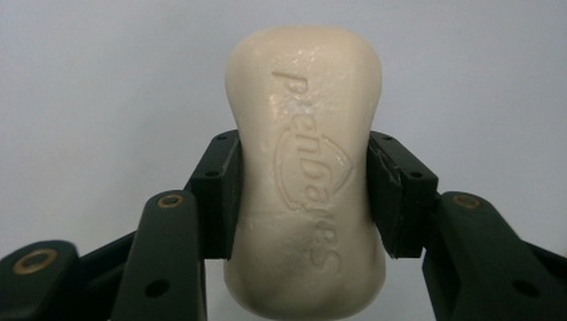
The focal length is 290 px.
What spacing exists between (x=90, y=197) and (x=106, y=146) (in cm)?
3.2

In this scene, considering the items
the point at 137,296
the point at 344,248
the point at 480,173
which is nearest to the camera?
the point at 137,296

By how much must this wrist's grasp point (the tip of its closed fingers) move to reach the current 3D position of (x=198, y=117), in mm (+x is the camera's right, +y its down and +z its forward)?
(-57, -22, 70)

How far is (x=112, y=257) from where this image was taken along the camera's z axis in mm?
64

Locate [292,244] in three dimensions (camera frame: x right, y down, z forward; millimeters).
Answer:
(2, 22, 78)

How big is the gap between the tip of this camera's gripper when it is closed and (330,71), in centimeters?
3.5

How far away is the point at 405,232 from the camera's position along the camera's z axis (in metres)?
0.073

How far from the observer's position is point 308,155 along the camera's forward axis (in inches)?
3.14

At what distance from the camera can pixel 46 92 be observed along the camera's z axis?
181 mm

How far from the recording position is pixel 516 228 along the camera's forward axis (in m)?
0.166

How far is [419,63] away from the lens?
0.182 metres

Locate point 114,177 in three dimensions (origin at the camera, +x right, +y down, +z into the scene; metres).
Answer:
(-0.101, 0.010, 0.173)

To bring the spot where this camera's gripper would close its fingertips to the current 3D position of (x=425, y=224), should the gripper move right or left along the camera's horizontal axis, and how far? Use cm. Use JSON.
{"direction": "right", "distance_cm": 3.2}

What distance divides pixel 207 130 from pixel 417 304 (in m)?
0.157

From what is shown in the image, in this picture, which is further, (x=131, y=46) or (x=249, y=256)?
(x=131, y=46)

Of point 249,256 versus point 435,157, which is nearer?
point 249,256

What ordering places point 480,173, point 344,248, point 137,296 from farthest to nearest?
1. point 480,173
2. point 344,248
3. point 137,296

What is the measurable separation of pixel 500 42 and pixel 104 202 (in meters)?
0.265

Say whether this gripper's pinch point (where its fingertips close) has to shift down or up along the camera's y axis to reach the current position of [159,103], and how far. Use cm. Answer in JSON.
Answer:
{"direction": "up", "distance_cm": 3.1}

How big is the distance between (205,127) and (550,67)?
21.8 cm

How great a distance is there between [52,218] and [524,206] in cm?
27.7

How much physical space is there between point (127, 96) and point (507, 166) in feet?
0.771

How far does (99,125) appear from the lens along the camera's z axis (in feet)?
0.583

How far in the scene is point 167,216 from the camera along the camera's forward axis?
0.065 metres

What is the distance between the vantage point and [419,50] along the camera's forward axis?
7.21 inches

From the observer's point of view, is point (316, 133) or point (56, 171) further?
point (56, 171)

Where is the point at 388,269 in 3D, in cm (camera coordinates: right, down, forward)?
(5.9, 6.1, 16.3)
